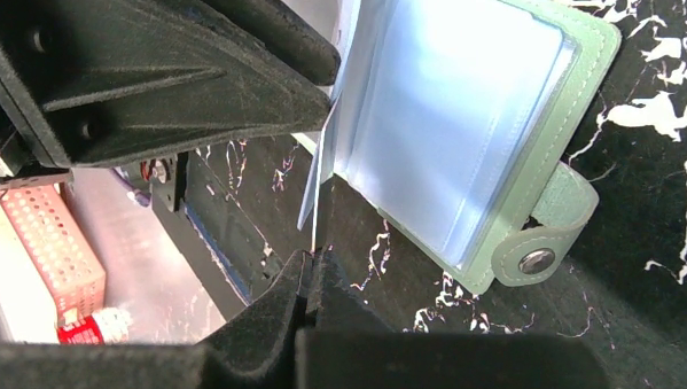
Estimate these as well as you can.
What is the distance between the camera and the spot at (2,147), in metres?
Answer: 0.135 m
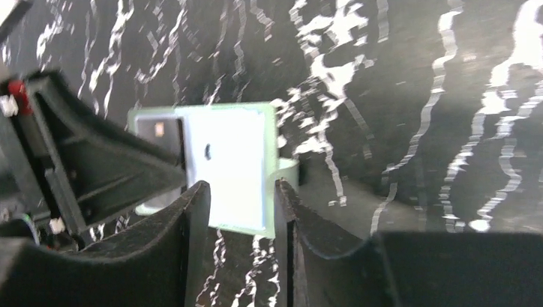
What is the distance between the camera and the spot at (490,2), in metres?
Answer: 0.175 m
